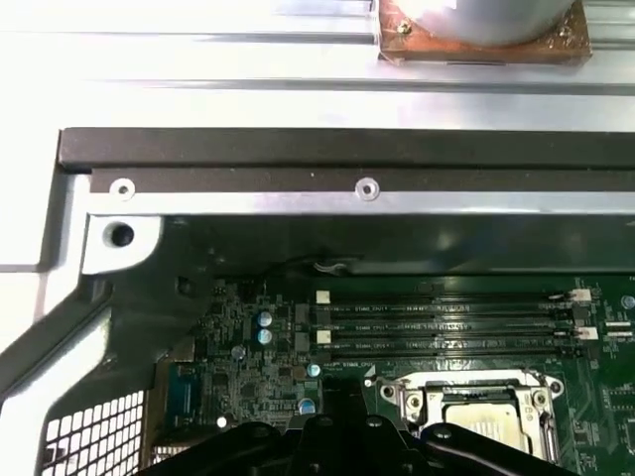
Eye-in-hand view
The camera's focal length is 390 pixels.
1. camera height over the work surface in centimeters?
The camera is 24.9 cm above the work surface.
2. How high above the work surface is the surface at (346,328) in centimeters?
Measured up from the work surface, the surface at (346,328) is at 2.6 cm.
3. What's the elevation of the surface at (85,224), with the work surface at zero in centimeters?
Measured up from the work surface, the surface at (85,224) is at 17.1 cm.
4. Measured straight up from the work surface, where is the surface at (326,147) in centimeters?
Relative to the work surface, the height of the surface at (326,147) is 17.3 cm.
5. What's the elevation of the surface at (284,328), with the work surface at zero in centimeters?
Measured up from the work surface, the surface at (284,328) is at 2.4 cm.
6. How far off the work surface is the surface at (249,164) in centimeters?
The surface at (249,164) is 17.3 cm above the work surface.
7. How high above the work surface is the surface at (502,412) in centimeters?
Relative to the work surface, the height of the surface at (502,412) is 3.3 cm.
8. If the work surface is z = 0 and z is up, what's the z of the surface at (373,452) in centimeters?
The surface at (373,452) is 14.5 cm above the work surface.
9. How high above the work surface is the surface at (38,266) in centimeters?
Measured up from the work surface, the surface at (38,266) is at 17.2 cm.
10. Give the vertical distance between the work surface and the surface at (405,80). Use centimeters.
Measured up from the work surface, the surface at (405,80) is at 0.0 cm.
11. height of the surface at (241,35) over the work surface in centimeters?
Relative to the work surface, the height of the surface at (241,35) is 0.0 cm.
